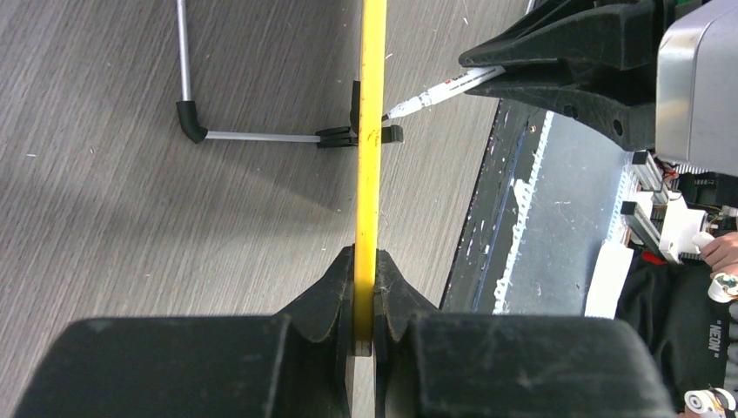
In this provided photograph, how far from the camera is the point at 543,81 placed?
0.660ft

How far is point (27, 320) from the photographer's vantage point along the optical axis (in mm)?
194

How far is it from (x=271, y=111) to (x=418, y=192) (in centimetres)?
16.9

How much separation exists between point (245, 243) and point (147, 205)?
6.8 centimetres

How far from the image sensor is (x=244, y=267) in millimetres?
268

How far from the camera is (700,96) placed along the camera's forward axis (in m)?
0.10

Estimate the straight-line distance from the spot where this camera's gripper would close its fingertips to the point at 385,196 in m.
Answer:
0.20

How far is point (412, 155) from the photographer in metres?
0.37

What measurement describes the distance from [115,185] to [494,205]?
39.6 cm

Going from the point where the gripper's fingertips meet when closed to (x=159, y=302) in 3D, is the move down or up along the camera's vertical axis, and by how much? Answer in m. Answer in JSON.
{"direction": "down", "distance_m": 0.039}

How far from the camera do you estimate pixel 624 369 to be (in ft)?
0.10

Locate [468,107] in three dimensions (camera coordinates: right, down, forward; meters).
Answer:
(0.111, -0.115, 0.417)

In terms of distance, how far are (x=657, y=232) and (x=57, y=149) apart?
3.680ft

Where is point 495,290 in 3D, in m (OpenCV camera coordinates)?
(0.165, 0.103, 0.489)

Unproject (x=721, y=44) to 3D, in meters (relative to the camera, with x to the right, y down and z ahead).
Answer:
(0.085, -0.040, 0.090)

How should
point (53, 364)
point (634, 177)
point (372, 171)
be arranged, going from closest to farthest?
point (53, 364)
point (372, 171)
point (634, 177)

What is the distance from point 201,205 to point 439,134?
0.25 meters

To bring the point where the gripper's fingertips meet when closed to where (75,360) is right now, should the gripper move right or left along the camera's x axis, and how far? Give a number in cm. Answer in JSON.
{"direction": "left", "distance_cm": 2.3}

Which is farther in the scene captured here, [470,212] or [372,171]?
[470,212]

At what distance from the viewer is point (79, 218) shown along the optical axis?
203 mm

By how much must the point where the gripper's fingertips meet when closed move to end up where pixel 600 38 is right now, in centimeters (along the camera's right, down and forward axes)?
(9.8, -8.9, 0.4)

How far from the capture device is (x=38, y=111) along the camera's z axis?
18.8cm

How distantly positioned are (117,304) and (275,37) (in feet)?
0.66

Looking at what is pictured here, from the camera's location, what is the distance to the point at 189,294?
0.804ft

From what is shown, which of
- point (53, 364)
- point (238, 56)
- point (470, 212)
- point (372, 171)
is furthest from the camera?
point (470, 212)

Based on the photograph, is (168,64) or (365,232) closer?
(365,232)
